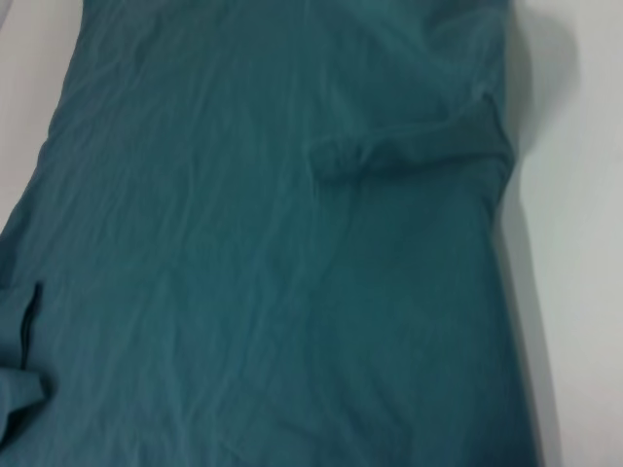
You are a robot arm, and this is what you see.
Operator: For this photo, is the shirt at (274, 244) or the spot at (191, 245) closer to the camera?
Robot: the shirt at (274, 244)
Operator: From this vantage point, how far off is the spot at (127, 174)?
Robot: around 48.2 cm
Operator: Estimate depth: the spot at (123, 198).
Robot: around 46.8 cm
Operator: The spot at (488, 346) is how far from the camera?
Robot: around 22.8 cm
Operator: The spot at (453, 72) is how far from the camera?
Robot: around 29.0 cm
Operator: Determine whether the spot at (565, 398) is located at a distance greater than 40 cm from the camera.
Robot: no
